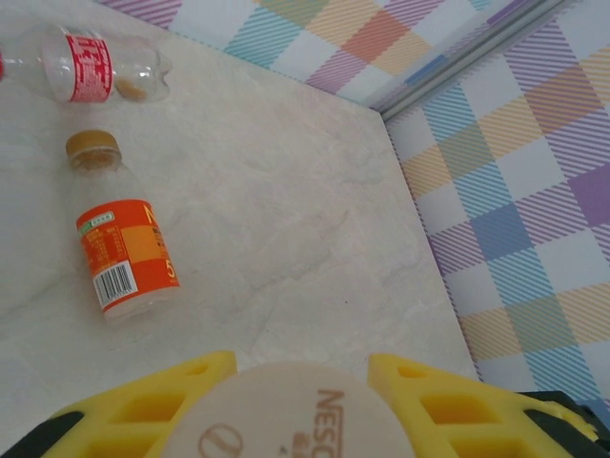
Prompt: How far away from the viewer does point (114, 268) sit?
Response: 0.267 m.

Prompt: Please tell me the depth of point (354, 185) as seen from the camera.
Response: 0.637 m.

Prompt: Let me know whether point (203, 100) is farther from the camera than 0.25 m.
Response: Yes.

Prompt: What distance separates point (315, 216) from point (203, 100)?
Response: 0.212 m.

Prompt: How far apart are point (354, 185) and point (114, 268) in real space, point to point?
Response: 0.445 m.

